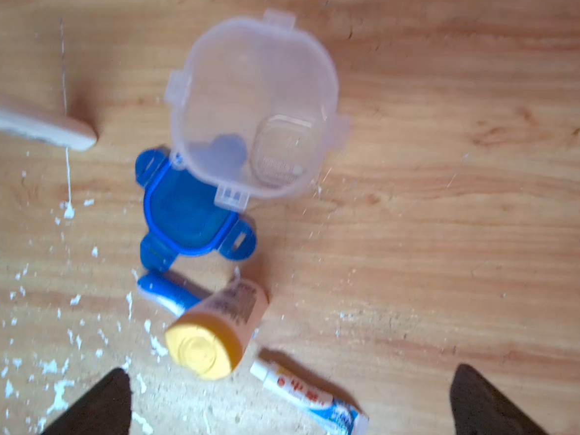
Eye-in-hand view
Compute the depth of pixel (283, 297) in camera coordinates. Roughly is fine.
0.29 m.
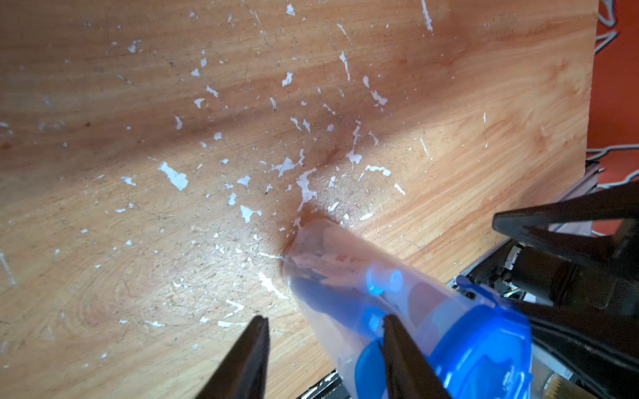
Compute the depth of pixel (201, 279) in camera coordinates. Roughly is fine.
0.19 m.
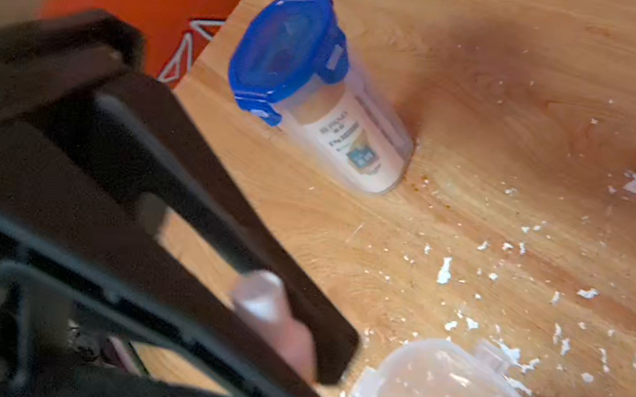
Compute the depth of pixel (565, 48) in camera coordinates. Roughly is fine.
0.42 m.
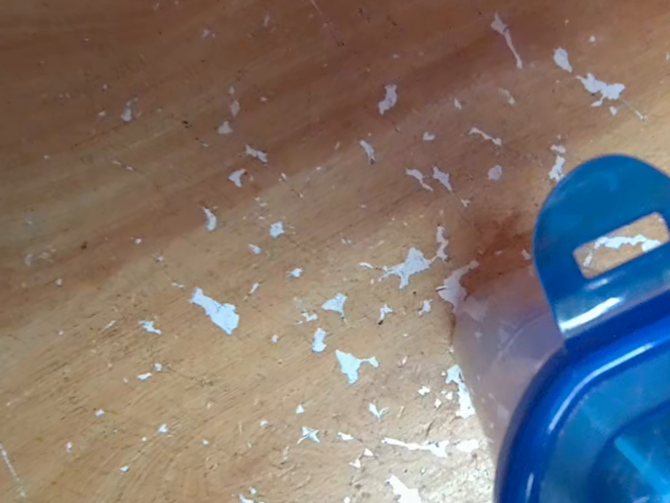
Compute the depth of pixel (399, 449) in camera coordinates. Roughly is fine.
0.25 m.
